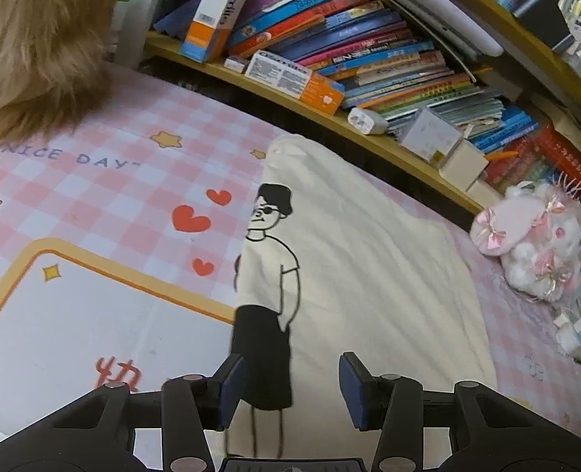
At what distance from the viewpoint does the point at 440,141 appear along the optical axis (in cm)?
53.1

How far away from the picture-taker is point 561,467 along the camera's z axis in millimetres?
41

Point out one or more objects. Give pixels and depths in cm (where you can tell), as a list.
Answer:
- furry tan animal [11,32]
- wooden bookshelf [394,147]: 53.5 cm
- shirt [369,280]: 28.7 cm
- pink plush toy [537,242]: 44.7 cm
- orange-and-white box [216,17]: 41.6 cm
- pink checked sheet [69,195]: 24.6 cm

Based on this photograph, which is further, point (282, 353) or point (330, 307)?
point (330, 307)

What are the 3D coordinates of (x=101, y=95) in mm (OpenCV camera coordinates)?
(-230, -179, 371)

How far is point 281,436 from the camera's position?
0.165 meters

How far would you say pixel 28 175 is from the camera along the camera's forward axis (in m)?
0.240

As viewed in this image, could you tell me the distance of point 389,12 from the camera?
1.464 feet

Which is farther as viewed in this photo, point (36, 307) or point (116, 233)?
point (116, 233)

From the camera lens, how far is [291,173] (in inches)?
13.44

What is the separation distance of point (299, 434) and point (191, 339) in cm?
8.8

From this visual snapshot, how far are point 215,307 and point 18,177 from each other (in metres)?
0.204

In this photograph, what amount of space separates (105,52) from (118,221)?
0.681 feet

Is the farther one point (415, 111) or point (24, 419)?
point (415, 111)

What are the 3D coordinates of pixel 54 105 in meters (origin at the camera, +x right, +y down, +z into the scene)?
(-0.239, -0.140, 0.288)

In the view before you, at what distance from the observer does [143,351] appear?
18.9cm

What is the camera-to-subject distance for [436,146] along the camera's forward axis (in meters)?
0.536

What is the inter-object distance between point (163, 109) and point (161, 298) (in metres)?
0.278
